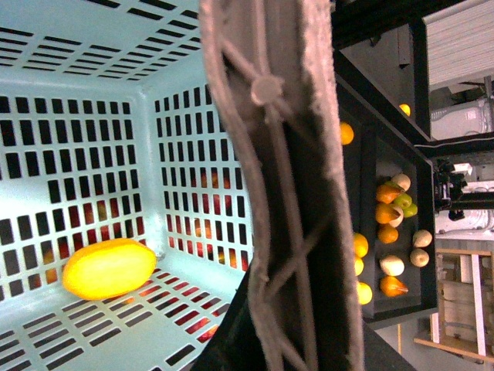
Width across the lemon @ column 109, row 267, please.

About 0.053 meters

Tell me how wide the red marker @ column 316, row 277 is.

Not found

